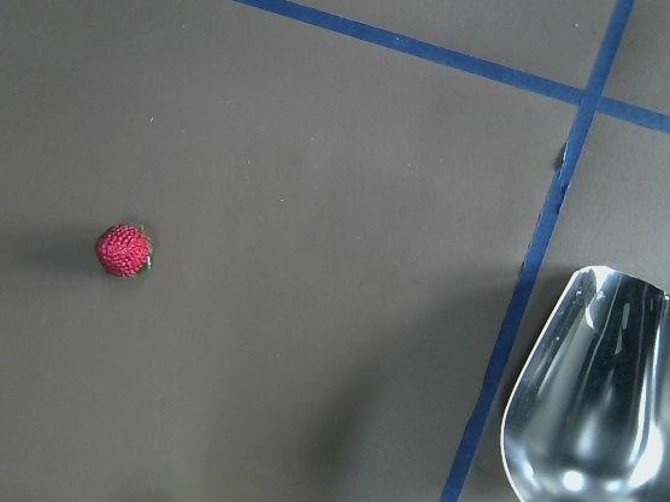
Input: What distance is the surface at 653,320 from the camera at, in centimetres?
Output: approximately 30.8 centimetres
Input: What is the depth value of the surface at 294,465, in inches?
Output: approximately 13.4 inches
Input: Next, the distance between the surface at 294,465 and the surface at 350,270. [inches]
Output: approximately 4.9 inches
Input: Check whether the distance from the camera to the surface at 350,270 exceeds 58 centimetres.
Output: no
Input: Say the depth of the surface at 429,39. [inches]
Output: approximately 13.6 inches
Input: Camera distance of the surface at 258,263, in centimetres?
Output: approximately 35.1 centimetres
